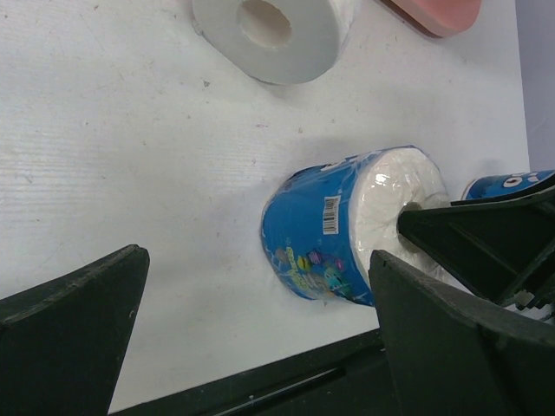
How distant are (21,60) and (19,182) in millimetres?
72

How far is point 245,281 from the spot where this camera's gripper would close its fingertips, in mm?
150

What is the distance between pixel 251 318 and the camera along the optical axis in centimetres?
29.4

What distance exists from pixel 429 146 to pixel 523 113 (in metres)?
0.282

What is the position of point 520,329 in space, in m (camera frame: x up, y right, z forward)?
(-0.023, 0.047, 0.072)

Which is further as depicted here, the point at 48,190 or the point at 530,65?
the point at 530,65

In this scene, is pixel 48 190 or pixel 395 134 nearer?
pixel 48 190

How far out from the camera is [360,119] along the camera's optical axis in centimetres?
38.4

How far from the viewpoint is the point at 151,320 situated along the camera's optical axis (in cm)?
24.9

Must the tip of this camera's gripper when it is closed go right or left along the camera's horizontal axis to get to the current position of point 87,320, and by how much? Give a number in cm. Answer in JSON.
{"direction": "left", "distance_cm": 4.4}

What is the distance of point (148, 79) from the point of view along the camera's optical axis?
0.259 metres

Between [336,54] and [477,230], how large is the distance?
0.470 ft

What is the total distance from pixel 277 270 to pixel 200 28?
0.637 feet

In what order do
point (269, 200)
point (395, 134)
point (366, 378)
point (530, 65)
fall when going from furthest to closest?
1. point (530, 65)
2. point (395, 134)
3. point (366, 378)
4. point (269, 200)

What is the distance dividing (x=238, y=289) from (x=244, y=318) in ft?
0.077

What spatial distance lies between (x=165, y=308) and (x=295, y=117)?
0.193 m

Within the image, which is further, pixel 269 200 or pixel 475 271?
pixel 269 200

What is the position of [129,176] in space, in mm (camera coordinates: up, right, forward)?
(21, -98, 247)

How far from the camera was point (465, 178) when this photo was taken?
0.496 m

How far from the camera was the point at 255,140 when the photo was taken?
307 millimetres

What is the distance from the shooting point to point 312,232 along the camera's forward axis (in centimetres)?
24.8

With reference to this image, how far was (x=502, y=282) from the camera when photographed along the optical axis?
222mm

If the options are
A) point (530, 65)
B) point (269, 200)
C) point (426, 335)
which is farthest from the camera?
point (530, 65)

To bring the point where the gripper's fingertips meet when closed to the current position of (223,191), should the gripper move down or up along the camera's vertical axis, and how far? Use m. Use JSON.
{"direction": "up", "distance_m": 0.032}

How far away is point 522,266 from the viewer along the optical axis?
8.49 inches

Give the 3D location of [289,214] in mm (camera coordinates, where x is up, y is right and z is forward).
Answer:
(-5, 8, 270)

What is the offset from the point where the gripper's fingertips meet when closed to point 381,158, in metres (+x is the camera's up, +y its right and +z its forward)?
(0.050, 0.074, 0.089)
